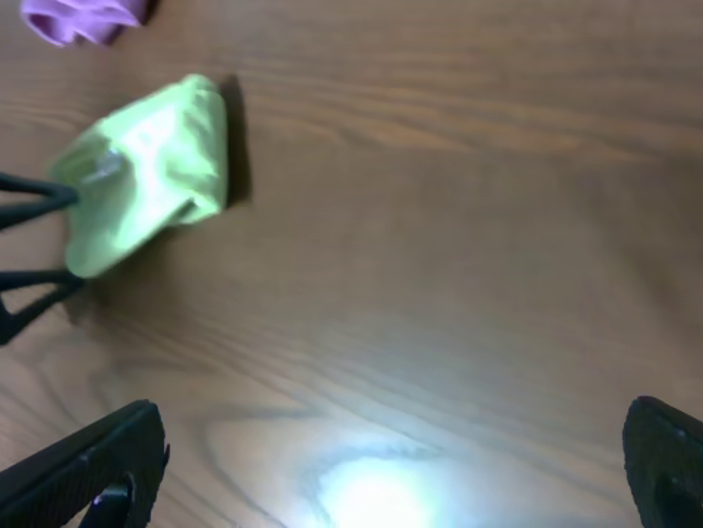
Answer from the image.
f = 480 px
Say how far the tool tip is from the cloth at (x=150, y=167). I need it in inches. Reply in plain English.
Right now, the cloth at (x=150, y=167) is 13 in from the gripper tips.
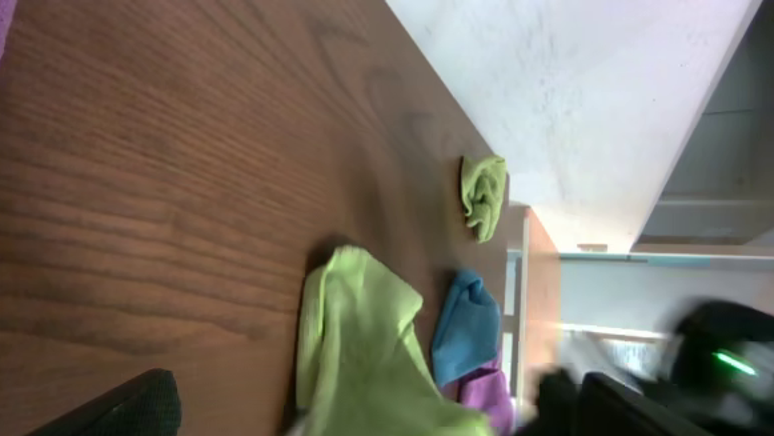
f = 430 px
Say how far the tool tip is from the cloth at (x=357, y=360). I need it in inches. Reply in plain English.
Right now, the cloth at (x=357, y=360) is 11 in from the gripper tips.
